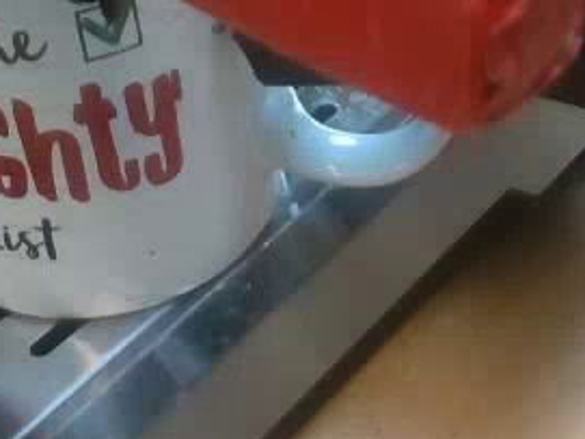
Question: For this image, is the point at (104, 236) less than 50 cm away from the camera?
Answer: yes

Question: Along the viewing direction, how far away is the point at (22, 11)?
Answer: Its depth is about 22.0 cm.

Question: What's the depth to the point at (322, 40)?
Answer: Close to 12.0 cm.

